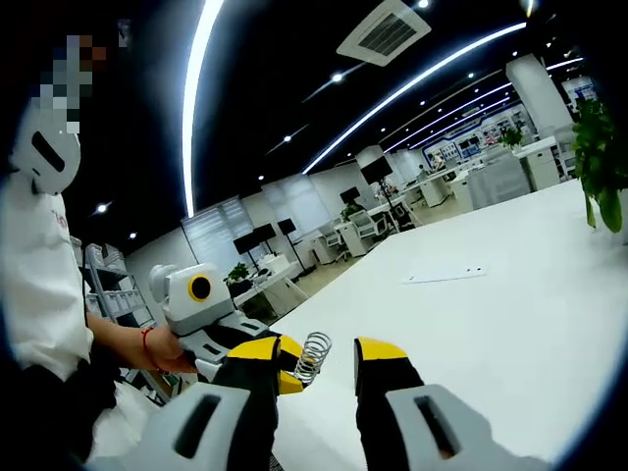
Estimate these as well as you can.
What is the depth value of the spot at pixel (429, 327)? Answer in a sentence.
The distance from the camera to the spot at pixel (429, 327) is 0.366 meters.
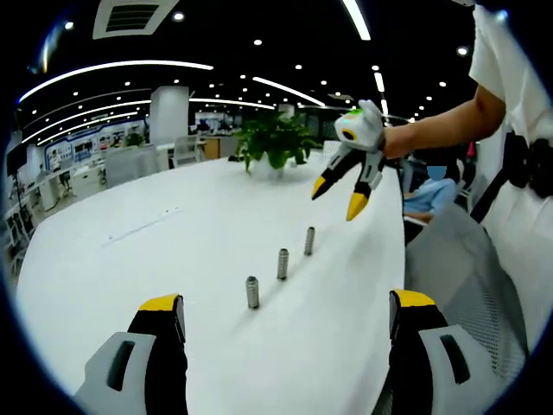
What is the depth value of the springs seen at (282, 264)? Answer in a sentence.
The distance from the camera to the springs seen at (282, 264) is 0.268 meters.
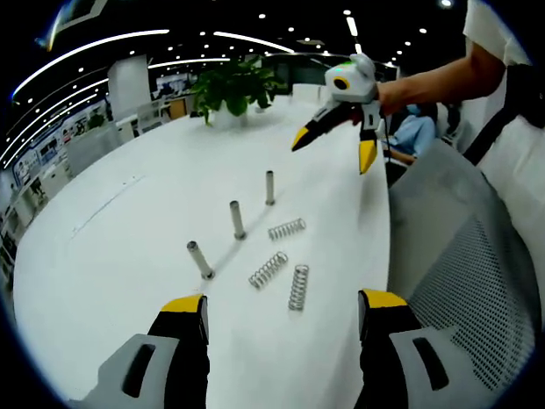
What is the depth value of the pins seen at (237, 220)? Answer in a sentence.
The distance from the camera to the pins seen at (237, 220) is 0.230 meters.
